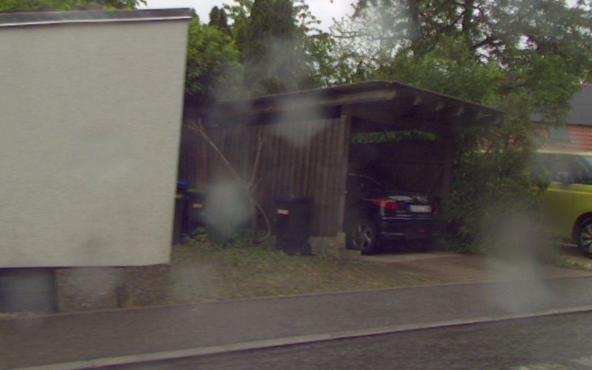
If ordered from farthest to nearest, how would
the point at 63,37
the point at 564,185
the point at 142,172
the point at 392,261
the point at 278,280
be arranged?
1. the point at 564,185
2. the point at 392,261
3. the point at 278,280
4. the point at 142,172
5. the point at 63,37

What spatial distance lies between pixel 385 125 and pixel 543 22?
10909 mm

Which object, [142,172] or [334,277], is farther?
[334,277]

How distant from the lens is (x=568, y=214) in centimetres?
1382

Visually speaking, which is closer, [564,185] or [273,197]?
[273,197]

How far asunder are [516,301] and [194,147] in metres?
6.57

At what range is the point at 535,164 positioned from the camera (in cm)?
1296

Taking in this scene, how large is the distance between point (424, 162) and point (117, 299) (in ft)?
27.1

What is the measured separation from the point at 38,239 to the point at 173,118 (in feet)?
6.01

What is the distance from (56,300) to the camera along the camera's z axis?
663 centimetres

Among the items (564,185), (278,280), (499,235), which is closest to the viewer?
(278,280)

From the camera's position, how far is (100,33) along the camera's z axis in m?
6.84

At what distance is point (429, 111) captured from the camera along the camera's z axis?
40.6ft

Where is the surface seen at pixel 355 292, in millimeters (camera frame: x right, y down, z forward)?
(656, 1164, 8321)

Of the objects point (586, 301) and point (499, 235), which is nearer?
point (586, 301)

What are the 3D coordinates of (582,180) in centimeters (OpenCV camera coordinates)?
(505, -9, 1371)

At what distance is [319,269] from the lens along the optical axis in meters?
9.51

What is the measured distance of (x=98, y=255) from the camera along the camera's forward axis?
6986mm

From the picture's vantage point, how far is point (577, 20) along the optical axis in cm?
2395

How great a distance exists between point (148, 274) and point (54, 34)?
96.8 inches

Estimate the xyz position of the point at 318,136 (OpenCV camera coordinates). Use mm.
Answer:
(324, -725, 11483)

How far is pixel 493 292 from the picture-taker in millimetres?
9015

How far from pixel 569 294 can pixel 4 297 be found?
261 inches
